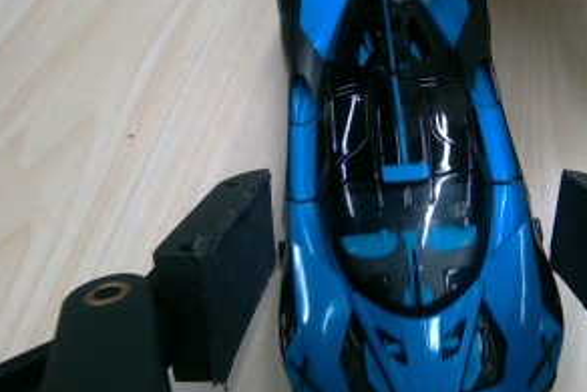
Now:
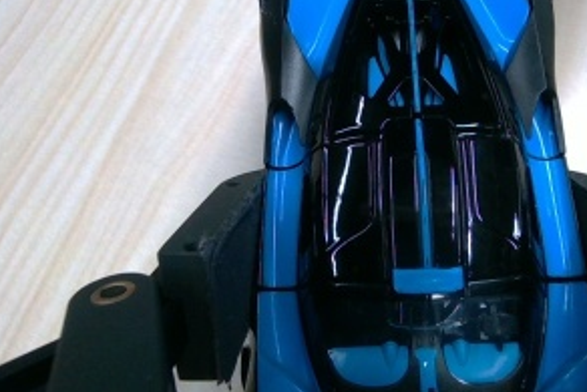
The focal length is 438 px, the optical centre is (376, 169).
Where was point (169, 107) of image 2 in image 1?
[50, 24]
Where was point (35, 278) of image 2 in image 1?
out of view
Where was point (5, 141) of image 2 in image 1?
out of view
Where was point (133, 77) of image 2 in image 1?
[20, 3]
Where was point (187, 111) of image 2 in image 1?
[65, 26]
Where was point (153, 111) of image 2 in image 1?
[35, 27]
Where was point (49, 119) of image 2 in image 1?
out of view
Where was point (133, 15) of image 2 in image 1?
out of view
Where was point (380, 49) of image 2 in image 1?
moved
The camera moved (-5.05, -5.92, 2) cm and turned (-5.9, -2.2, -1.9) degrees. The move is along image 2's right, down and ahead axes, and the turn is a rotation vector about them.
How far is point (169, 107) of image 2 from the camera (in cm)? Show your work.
Match in image 1: (50, 24)
Lens distortion: small
With the camera's turn undone = (50, 24) rotated by (5.9, 2.2, 1.9) degrees = (68, -34)
Disparity in y = -34 - 107 = -141 px
Pixels from centre = -34 - 169 = -203 px
Depth = (focal length * move down - pixels from centre * move ahead) / disparity = (438 * (-5.92) - (-203) * 2) / (-141) = (-2592.96 - (-406)) / (-141) = -2186.96 / (-141) = 15.5 cm
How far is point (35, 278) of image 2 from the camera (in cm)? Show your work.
Match in image 1: out of view, so can't triangulate
Depth: about 13.5 cm
